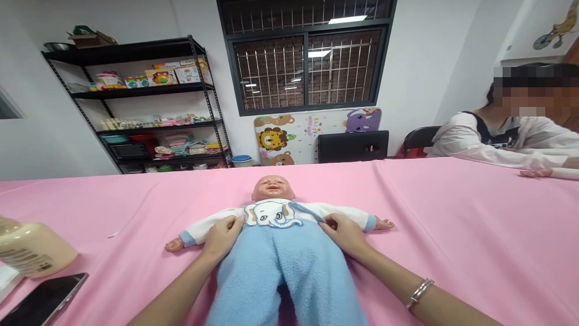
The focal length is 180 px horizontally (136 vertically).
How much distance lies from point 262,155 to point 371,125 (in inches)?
60.34

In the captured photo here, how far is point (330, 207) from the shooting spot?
1.395 feet

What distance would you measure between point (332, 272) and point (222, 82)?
2.42m

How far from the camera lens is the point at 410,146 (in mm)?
1433

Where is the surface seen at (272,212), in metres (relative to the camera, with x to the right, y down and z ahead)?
(-0.036, 0.133, 0.355)

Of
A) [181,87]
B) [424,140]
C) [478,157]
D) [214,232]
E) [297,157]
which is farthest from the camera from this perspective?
[297,157]

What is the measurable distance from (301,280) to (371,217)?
24.5cm

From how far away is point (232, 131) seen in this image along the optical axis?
87.94 inches

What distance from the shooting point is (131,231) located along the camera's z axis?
41.2 cm

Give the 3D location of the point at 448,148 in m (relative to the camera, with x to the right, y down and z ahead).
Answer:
(0.797, -0.089, 1.027)

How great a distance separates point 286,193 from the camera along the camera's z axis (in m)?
0.43

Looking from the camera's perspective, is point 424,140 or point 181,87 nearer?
point 424,140

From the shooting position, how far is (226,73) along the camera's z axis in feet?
6.51

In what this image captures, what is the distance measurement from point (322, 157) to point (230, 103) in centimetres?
144.2

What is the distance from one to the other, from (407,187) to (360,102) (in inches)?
89.86

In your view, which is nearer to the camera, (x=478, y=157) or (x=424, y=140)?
(x=478, y=157)

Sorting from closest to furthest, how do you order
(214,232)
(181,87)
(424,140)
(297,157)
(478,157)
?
(214,232)
(478,157)
(424,140)
(181,87)
(297,157)

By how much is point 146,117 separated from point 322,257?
9.170 ft

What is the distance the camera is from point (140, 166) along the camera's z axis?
2300mm

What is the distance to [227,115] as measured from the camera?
84.56 inches

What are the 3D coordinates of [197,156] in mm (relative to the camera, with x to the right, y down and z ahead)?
(-1237, -111, 2292)

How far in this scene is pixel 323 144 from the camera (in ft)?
7.55
